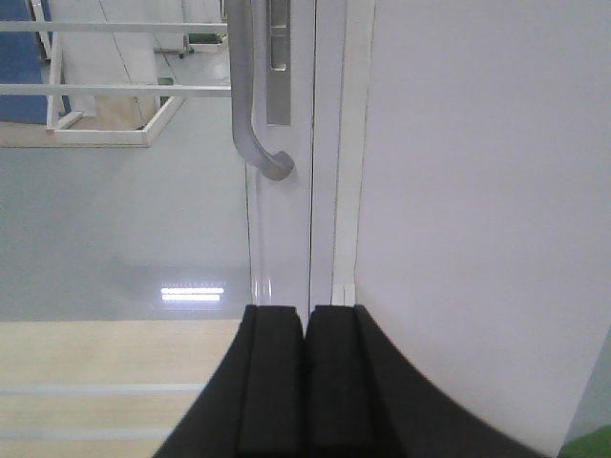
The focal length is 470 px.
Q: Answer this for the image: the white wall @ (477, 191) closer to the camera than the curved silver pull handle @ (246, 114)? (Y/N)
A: N
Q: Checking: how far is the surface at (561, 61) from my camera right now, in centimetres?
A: The distance from the camera to the surface at (561, 61) is 53 cm.
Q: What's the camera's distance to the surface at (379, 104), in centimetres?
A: The surface at (379, 104) has a depth from the camera of 54 cm.
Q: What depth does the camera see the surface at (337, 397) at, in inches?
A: Measured from the camera, the surface at (337, 397) is 3 in away.
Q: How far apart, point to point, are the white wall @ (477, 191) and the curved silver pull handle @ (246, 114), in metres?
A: The straight-line distance between the white wall @ (477, 191) and the curved silver pull handle @ (246, 114) is 0.31 m.
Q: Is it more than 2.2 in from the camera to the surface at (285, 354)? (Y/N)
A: Y
